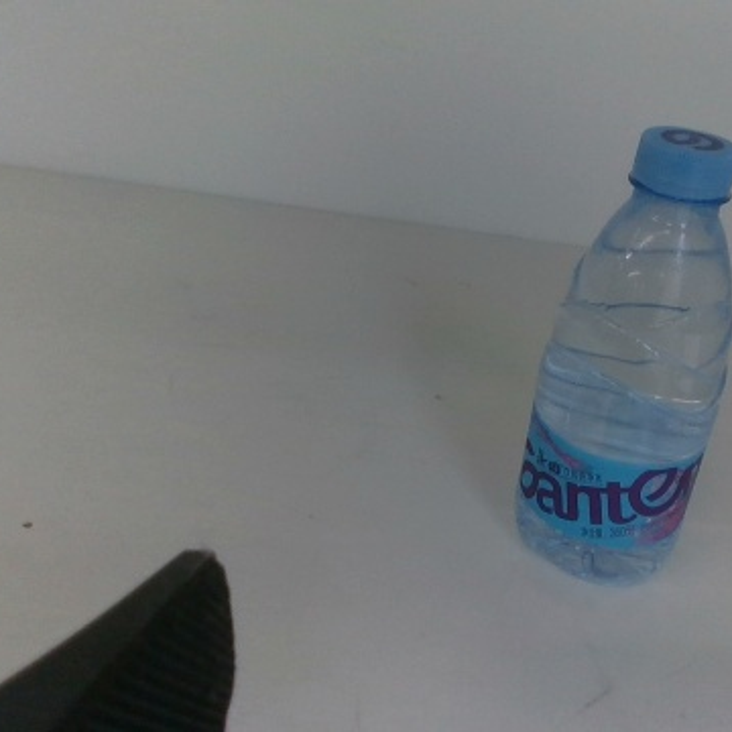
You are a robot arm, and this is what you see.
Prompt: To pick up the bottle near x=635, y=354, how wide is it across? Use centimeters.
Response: 5.9 cm

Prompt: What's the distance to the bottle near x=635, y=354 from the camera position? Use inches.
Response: 11.7 in

